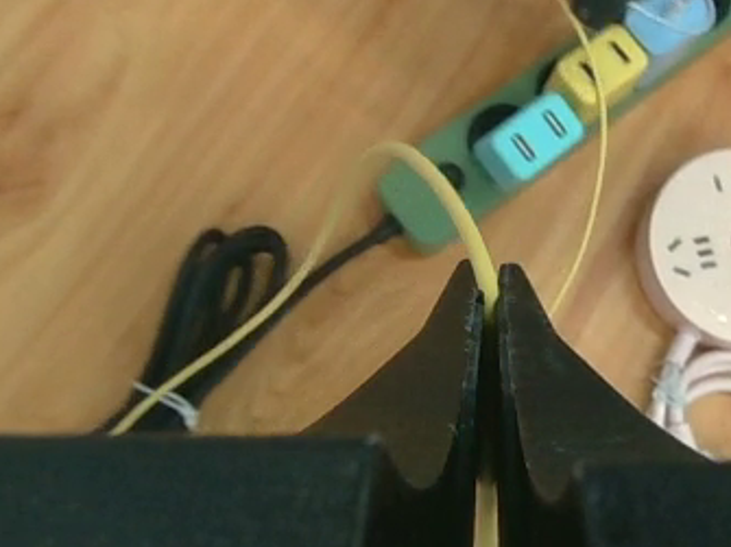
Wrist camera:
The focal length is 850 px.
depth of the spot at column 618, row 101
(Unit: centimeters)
42.9cm

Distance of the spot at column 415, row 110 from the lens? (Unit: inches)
17.7in

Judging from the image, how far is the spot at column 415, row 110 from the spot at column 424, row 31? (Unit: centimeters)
4.6cm

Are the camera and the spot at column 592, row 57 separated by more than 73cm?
No

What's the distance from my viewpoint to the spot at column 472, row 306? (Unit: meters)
0.127m

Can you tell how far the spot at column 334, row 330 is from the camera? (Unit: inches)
17.0in

